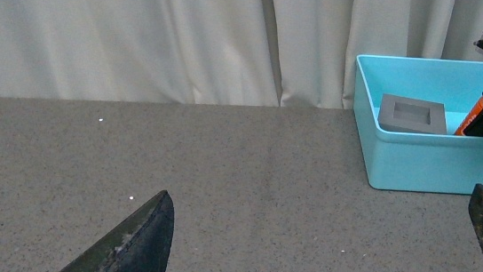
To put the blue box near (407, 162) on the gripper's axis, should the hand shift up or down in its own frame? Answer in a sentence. In the gripper's frame, pointing straight at the blue box near (407, 162) requires the gripper to move down.
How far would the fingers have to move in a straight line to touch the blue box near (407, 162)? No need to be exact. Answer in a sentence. Measured at the fingertips, my distance to the blue box near (407, 162) is 0.38 meters.
